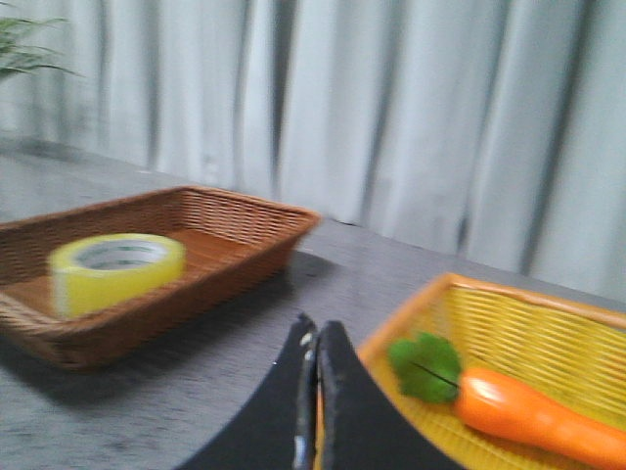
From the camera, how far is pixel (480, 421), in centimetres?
Around 31.6 centimeters
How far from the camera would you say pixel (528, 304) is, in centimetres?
Around 39.9 centimeters
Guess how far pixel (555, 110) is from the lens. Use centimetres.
Around 56.0 centimeters
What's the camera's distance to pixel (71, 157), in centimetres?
Around 109.4 centimeters
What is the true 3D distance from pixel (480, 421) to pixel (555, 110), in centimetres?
Around 39.5 centimeters
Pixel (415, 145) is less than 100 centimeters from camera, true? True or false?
True
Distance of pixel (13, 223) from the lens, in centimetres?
Around 49.5 centimeters
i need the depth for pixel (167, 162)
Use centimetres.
Around 100.0 centimeters
